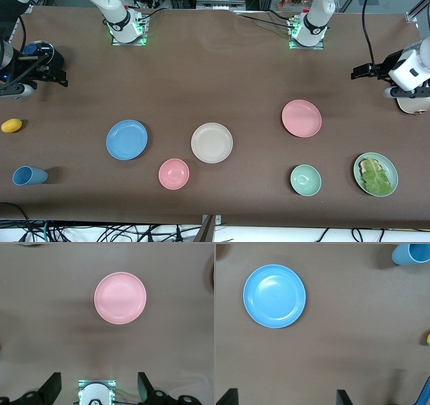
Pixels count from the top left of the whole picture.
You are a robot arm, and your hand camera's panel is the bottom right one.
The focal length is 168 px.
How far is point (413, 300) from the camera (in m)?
0.56
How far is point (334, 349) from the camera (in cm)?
59.5
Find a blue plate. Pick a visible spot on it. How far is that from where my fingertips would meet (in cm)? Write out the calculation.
Where the fingertips would meet: at (288, 393), depth ≈ 16.4 cm
Blue plate: at (274, 295), depth ≈ 55.0 cm
Forward = object depth − fingertip depth = 55.0 − 16.4 = 38.6 cm
Right of the fingertips ≈ -7.4 cm
Down from the fingertips ≈ -18.1 cm
Straight-line distance = √(forward² + right² + down²) = √(38.6² + (-7.4)² + (-18.1)²) = 43.3 cm
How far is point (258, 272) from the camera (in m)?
0.52
